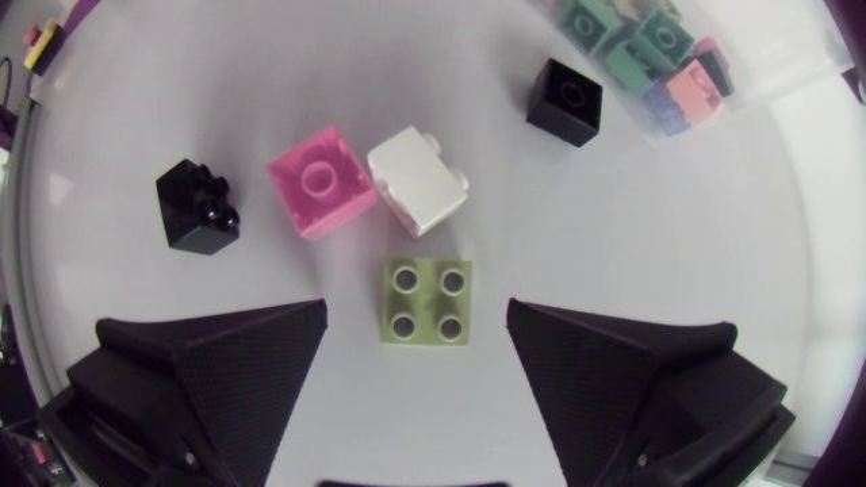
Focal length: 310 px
Input: will need to grip the green brick @ [425, 300], how wide is it
Report lengths in metres.
Output: 0.030 metres
Input: Distance of the pink brick @ [321, 181] relative to the lone black brick @ [199, 204]? Report lengths in metres.
Output: 0.049 metres
